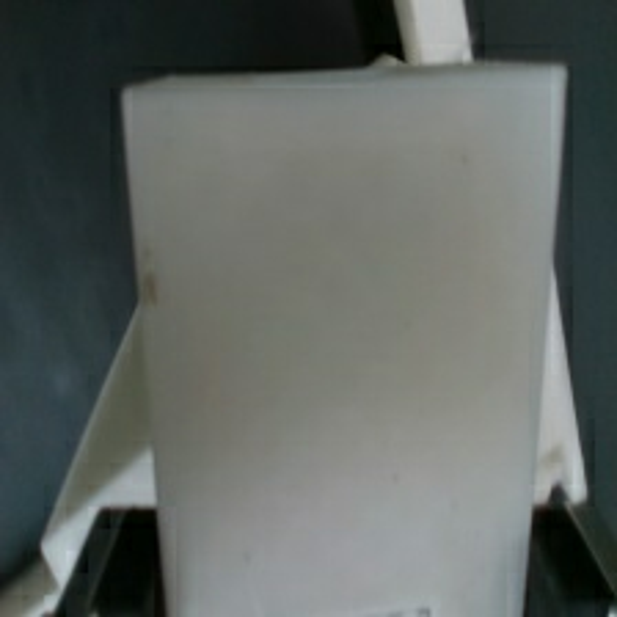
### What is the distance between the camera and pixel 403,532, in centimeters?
The distance from the camera to pixel 403,532 is 7.6 centimeters.

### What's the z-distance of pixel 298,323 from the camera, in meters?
Seen from the camera, pixel 298,323 lies at a depth of 0.069 meters.

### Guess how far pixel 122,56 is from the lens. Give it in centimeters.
Looking through the camera, pixel 122,56 is about 20.6 centimeters away.

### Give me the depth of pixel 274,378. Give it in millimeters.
The distance between the lens and pixel 274,378 is 71 millimeters.

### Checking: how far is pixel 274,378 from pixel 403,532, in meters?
Measured point to point, pixel 274,378 and pixel 403,532 are 0.028 meters apart.

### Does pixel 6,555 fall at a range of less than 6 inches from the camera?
no

